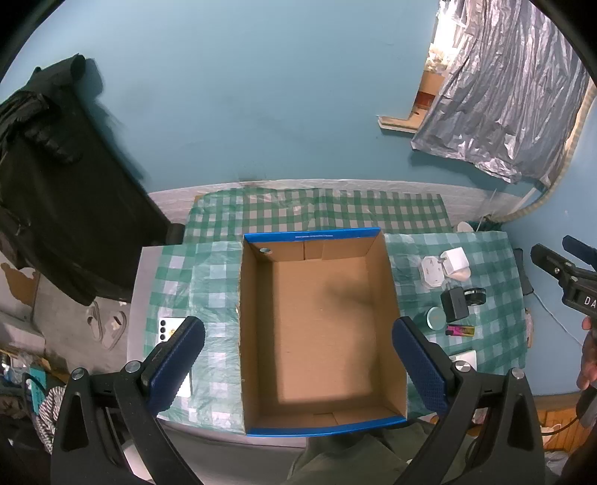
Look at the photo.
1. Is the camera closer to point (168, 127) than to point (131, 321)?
No
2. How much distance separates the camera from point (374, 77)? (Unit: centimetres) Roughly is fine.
47cm
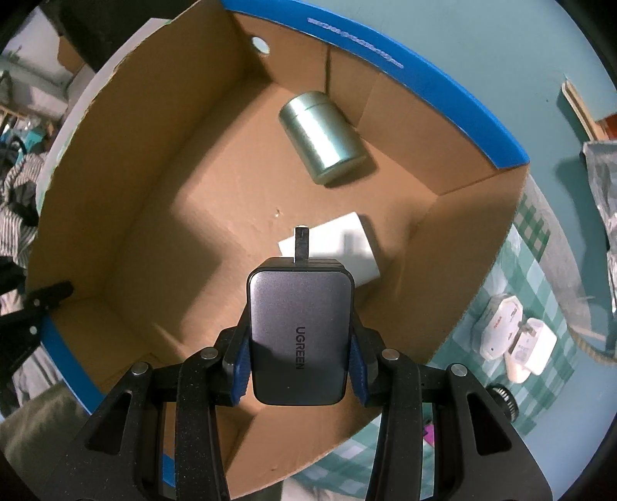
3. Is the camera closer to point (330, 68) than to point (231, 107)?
Yes
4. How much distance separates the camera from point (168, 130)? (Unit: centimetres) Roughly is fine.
16cm
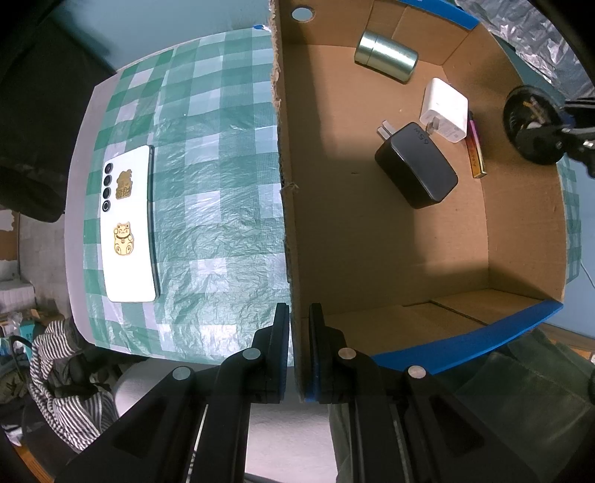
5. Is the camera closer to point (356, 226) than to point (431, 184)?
No
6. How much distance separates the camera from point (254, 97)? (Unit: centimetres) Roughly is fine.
18cm
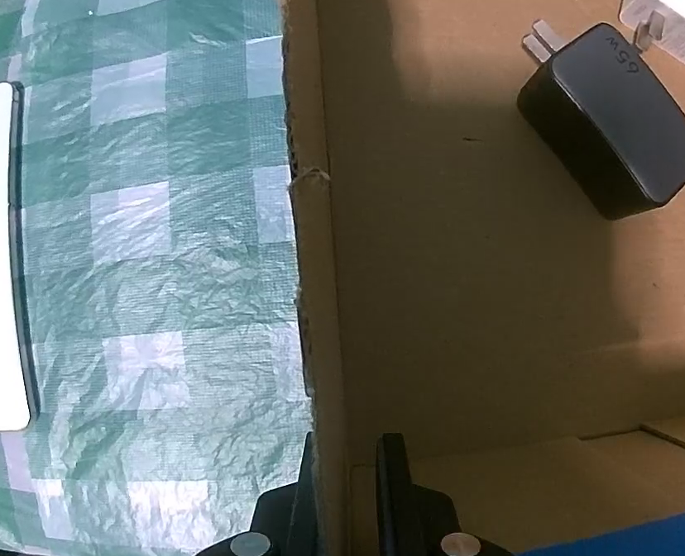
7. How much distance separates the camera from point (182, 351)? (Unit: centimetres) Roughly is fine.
18cm
